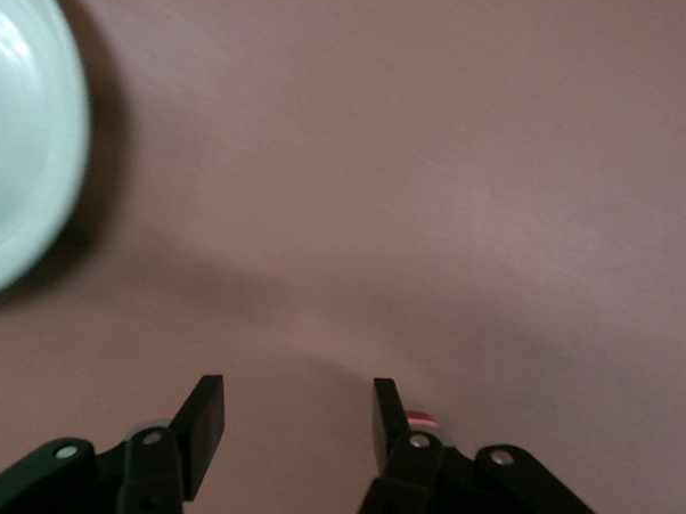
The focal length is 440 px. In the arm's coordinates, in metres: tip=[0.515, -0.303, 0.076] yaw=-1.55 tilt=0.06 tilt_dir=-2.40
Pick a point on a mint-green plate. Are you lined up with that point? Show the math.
Mint-green plate: pixel (21, 86)
Going straight down, the gripper lands at: (300, 336)
Offset right in the picture ≈ -0.136 m
Offset up in the picture ≈ 0.137 m
Picture right, in the arm's axes = (cos(yaw), sin(yaw)) = (cos(-1.55), sin(-1.55)) = (0.021, -1.000)
Picture up, in the arm's axes = (-sin(yaw), cos(yaw)) = (1.000, 0.021)
Move = offset right × picture right + offset up × picture up = -0.136 × (0.021, -1.000) + 0.137 × (1.000, 0.021) = (0.134, 0.139) m
New position = tip + move = (0.515, -0.303) + (0.134, 0.139) = (0.649, -0.164) m
Distance to move = √(0.134² + 0.139²) = 0.193 m
Lined up (within 0.02 m)? 0.193 ≥ 0.02, so no
